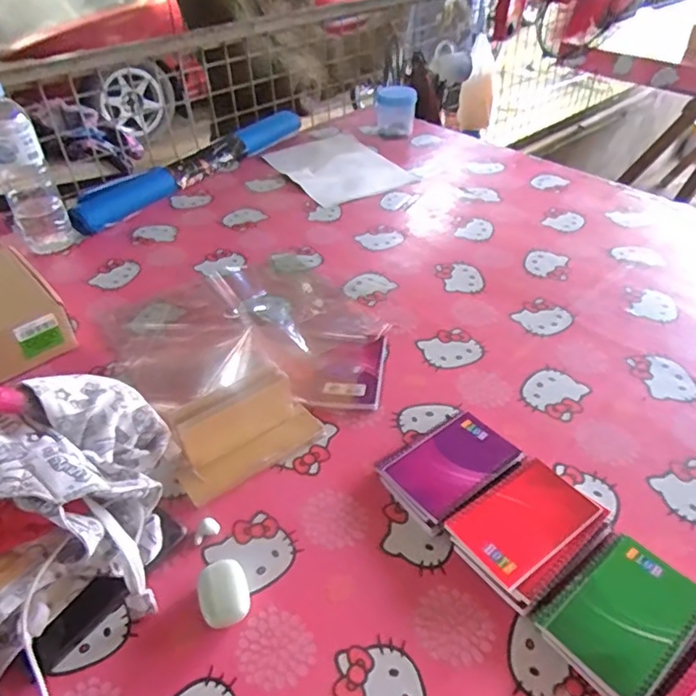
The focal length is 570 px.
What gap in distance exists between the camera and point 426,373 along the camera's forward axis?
2.372 ft

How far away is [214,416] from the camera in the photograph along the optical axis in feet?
1.946

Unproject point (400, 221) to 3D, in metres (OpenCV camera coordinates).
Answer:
(0.094, -0.226, 1.010)

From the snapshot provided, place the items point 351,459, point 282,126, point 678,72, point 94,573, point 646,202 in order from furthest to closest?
point 678,72 → point 282,126 → point 646,202 → point 351,459 → point 94,573

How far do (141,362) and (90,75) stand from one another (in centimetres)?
69.7

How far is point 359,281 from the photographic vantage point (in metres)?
0.872

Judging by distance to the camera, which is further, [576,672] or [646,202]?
[646,202]

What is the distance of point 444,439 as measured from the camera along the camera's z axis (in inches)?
24.27

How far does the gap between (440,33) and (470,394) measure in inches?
51.57

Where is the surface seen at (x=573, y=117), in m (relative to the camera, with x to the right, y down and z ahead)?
(0.929, -0.950, 2.331)

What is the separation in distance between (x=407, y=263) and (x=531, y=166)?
46.3cm

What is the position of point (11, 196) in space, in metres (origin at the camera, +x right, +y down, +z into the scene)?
(-0.565, -0.254, 0.952)

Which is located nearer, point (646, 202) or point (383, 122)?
point (646, 202)

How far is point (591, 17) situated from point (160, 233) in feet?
4.399

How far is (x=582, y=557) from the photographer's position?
20.69 inches

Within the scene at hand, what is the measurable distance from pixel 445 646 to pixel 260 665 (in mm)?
155

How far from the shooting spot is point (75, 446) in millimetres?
541

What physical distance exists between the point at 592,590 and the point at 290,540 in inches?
10.88

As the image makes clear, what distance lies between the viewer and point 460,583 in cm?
51.8

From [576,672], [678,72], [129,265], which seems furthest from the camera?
[678,72]

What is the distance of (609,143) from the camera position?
8.438ft

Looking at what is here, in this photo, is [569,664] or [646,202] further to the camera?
[646,202]

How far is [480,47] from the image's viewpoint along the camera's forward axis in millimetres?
1677
